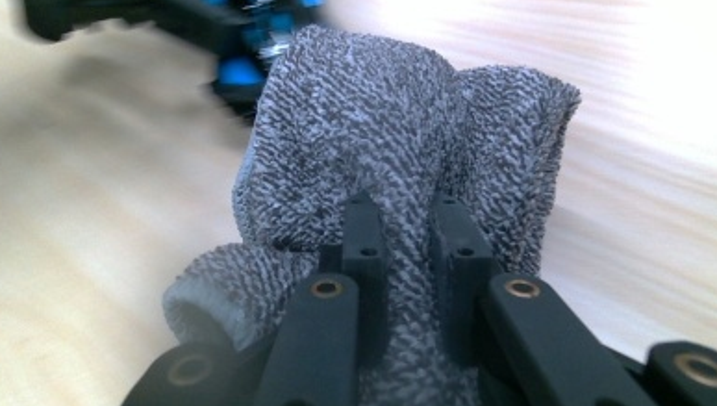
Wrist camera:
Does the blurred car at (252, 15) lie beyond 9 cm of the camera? yep
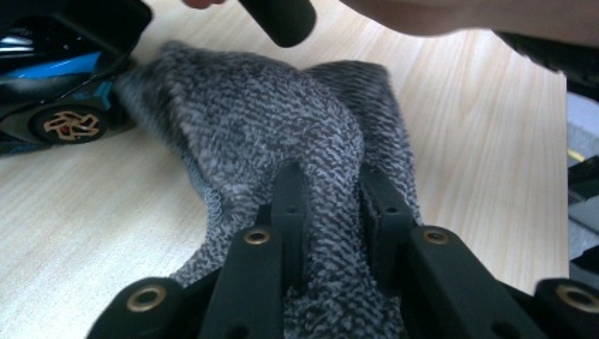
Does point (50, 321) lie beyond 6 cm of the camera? yep
